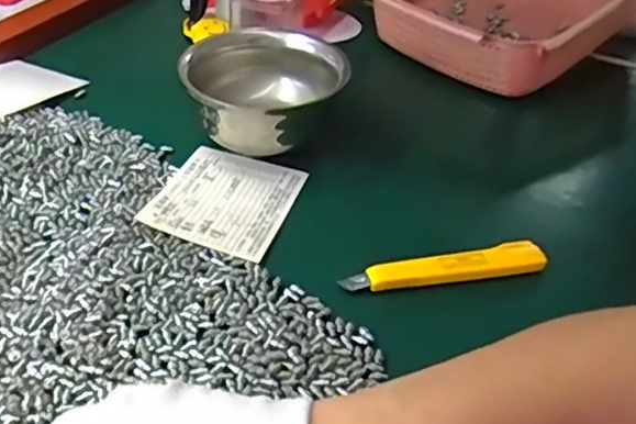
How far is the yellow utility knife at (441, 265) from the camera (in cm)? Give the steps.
Edges: (337, 283), (545, 253)
Physical span parallel to the image plane: about 13.2 cm
Apparent span = sqrt((545 - 337)^2 + (283 - 253)^2) = 210 px
Focal length: about 660 px
Distance = focal length * physical span / apparent span = 660 * 13.2 / 210 = 41.5 cm
